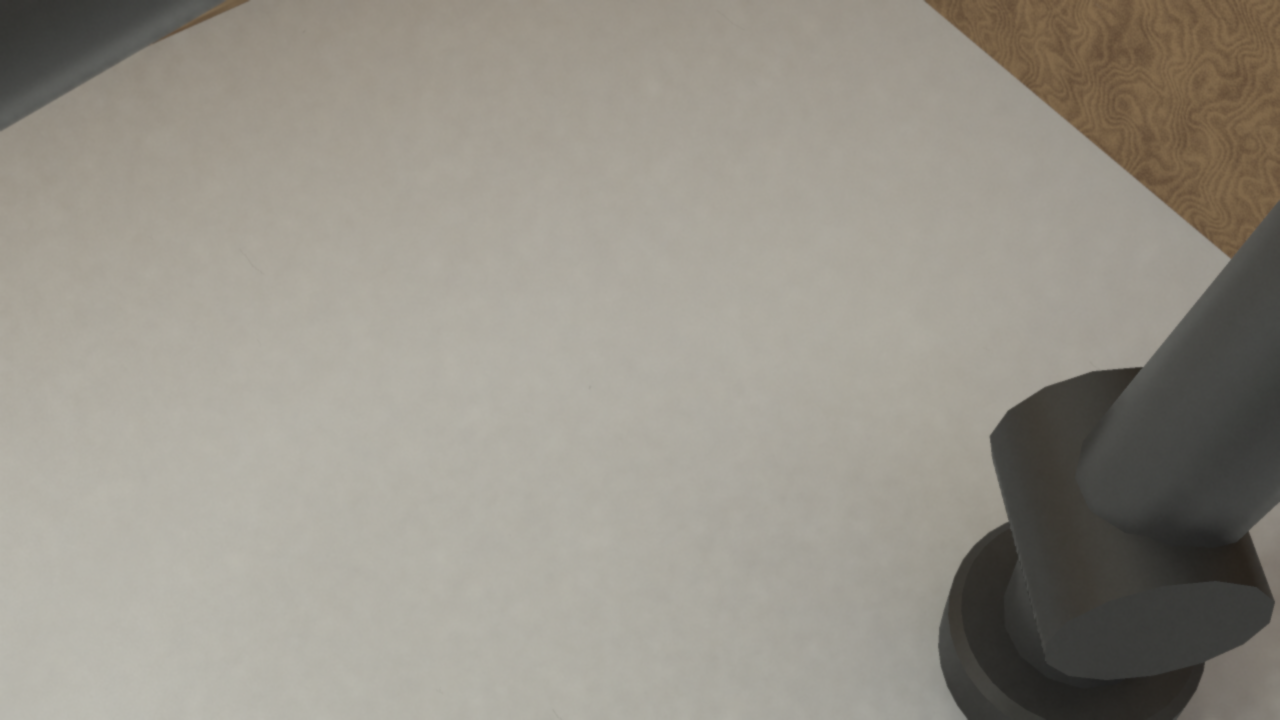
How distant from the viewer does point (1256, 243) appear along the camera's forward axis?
365mm

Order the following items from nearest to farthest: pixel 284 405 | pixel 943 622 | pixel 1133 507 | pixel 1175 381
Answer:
pixel 1175 381 → pixel 1133 507 → pixel 943 622 → pixel 284 405

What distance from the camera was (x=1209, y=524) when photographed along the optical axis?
412mm

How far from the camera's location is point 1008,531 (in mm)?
539

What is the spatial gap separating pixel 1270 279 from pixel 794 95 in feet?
1.258

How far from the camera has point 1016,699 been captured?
50.3 centimetres

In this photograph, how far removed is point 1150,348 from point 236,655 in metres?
0.391

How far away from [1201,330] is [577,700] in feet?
0.879

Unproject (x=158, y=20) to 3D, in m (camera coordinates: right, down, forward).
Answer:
(-0.044, -0.031, 0.134)

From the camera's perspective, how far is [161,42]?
752mm

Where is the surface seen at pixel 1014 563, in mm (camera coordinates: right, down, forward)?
(134, 73, 532)

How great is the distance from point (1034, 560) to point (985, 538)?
0.299ft

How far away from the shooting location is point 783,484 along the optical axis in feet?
1.947

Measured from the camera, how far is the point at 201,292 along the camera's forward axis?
659 mm

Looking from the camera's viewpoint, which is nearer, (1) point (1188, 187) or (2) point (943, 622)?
(2) point (943, 622)

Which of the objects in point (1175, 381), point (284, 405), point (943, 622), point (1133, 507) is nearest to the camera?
point (1175, 381)

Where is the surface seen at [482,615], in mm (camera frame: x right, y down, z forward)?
(-60, 97, 565)

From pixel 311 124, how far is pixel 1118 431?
43.8 cm

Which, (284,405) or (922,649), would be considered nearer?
(922,649)

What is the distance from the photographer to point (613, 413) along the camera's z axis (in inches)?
24.23

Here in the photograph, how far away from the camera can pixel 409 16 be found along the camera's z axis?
0.757 metres

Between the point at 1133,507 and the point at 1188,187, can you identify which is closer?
the point at 1133,507
